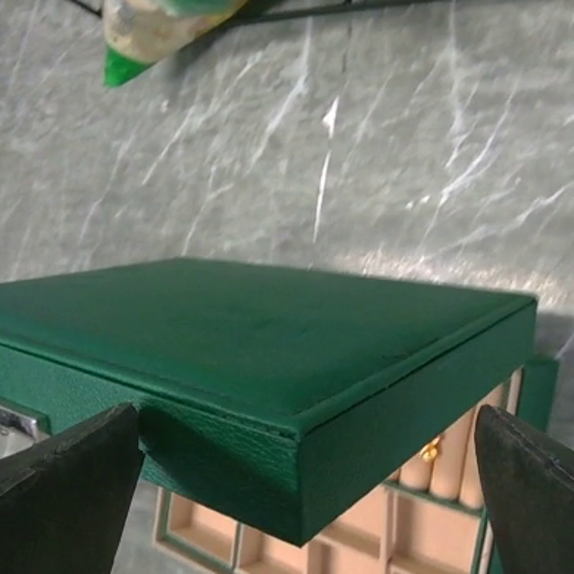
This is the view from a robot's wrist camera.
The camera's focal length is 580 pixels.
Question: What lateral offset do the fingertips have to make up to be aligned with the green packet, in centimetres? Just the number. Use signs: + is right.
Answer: -12.9

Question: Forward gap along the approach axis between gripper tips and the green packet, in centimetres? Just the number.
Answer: 35.7

